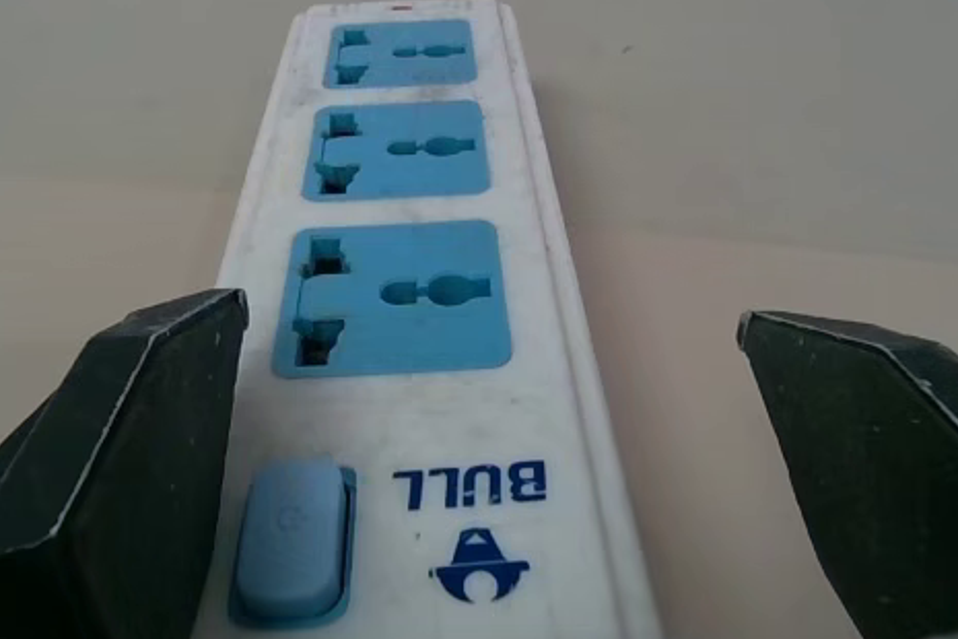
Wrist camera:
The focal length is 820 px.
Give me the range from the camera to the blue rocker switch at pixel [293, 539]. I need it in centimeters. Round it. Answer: 9
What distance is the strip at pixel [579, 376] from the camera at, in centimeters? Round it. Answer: 10
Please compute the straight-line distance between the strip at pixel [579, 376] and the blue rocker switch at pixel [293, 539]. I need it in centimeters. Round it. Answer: 4
